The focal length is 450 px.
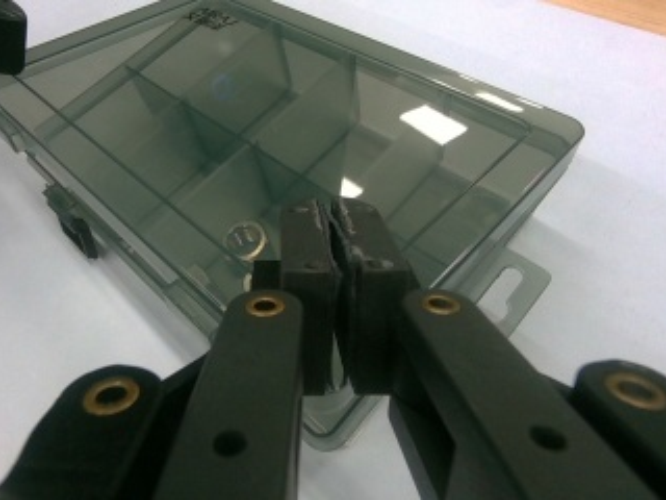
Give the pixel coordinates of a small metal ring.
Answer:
(244, 240)

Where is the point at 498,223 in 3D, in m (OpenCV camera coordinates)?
(0.051, -0.008, 0.147)

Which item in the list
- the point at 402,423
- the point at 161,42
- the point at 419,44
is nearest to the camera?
the point at 402,423

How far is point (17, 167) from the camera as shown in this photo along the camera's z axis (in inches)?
9.93

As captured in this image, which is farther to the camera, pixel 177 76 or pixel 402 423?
pixel 177 76

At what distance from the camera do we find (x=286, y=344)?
6.6 cm

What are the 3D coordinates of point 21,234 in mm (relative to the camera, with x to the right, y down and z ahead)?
(-165, -8, 225)

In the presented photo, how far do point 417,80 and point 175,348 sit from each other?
149 millimetres

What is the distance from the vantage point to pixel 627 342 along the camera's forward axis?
0.550 feet

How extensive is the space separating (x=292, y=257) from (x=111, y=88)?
0.186m

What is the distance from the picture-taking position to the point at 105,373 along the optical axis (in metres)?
0.060

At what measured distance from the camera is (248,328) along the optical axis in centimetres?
6.9

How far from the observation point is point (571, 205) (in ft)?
0.653

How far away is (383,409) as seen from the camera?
0.164 m

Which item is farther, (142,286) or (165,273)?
(142,286)

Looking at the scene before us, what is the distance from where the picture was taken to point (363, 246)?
3.58 inches

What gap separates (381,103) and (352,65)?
2.2 cm

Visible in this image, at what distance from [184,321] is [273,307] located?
0.418 feet
